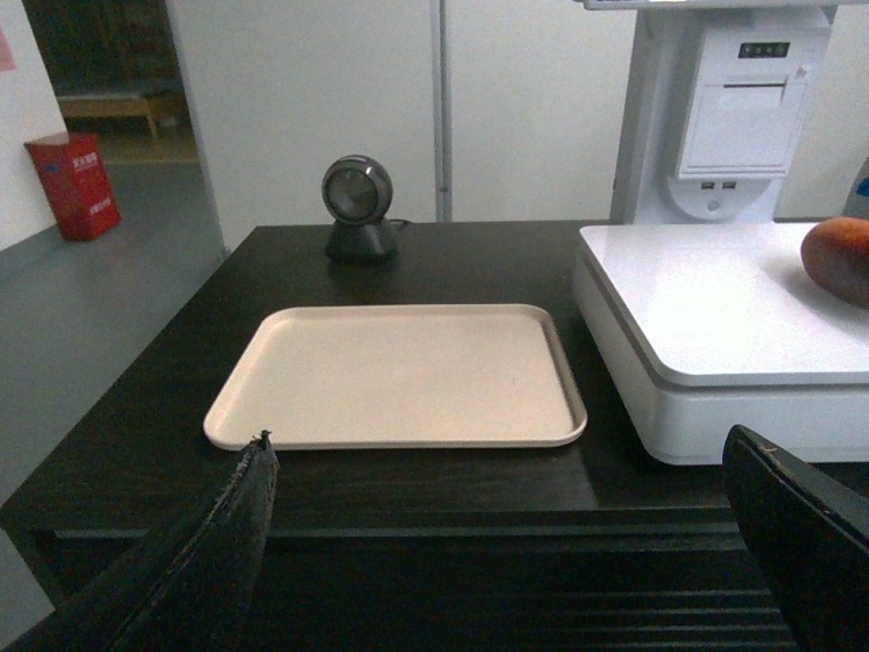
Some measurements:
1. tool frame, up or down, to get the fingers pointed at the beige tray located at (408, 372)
down
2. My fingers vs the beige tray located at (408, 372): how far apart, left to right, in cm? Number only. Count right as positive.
-4.3
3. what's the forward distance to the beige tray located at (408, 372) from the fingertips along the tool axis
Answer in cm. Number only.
34.2
